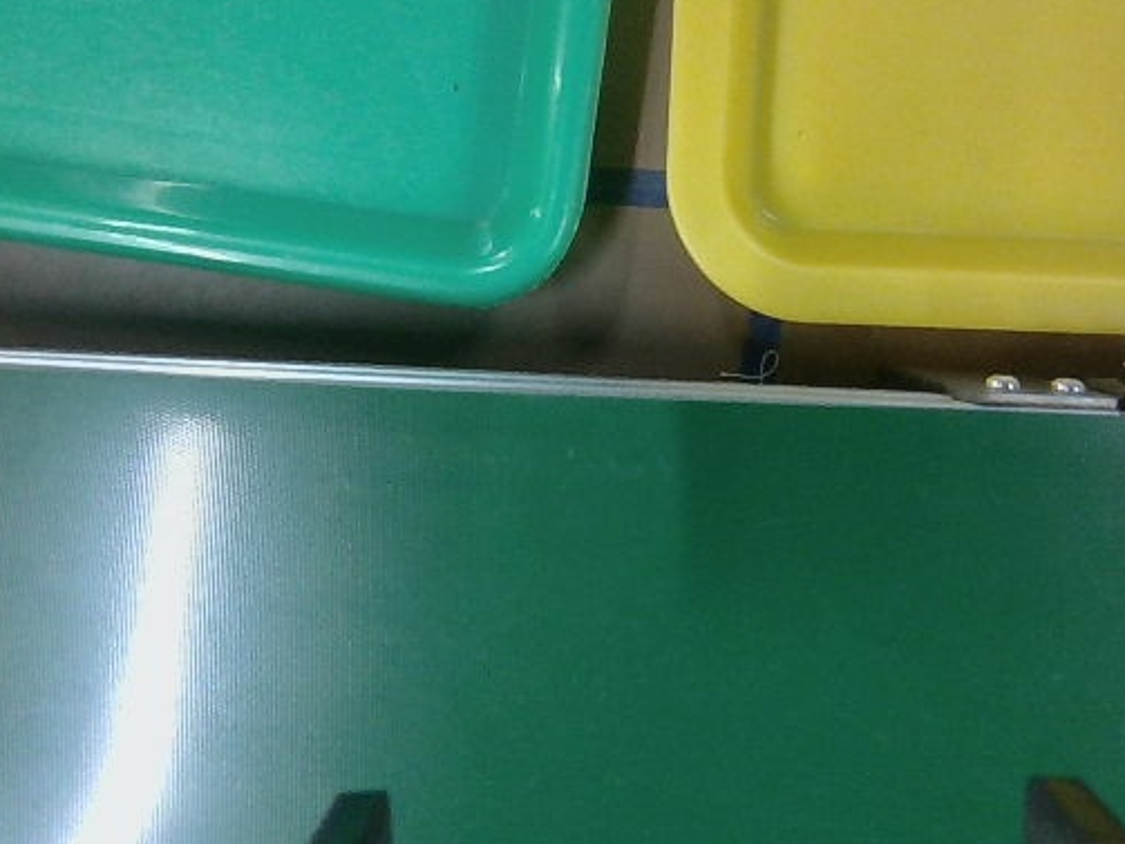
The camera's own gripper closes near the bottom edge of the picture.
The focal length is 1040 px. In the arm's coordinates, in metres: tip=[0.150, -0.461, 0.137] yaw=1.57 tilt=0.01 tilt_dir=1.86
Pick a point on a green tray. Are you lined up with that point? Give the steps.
Green tray: at (334, 90)
Where the gripper would land: (675, 656)
Offset right in the picture ≈ -0.084 m
Offset up in the picture ≈ 0.137 m
Picture right, in the arm's axes = (cos(yaw), sin(yaw)) = (cos(1.57), sin(1.57)) = (0.001, 1.000)
Picture up, in the arm's axes = (-sin(yaw), cos(yaw)) = (-1.000, 0.001)
Move = offset right * picture right + offset up * picture up = -0.084 * (0.001, 1.000) + 0.137 * (-1.000, 0.001) = (-0.137, -0.084) m
New position = tip + move = (0.150, -0.461) + (-0.137, -0.084) = (0.013, -0.545) m
Length of the move = sqrt((-0.137)^2 + (-0.084)^2) = 0.161 m
Lined up (within 0.02 m)? 0.161 >= 0.02, so no
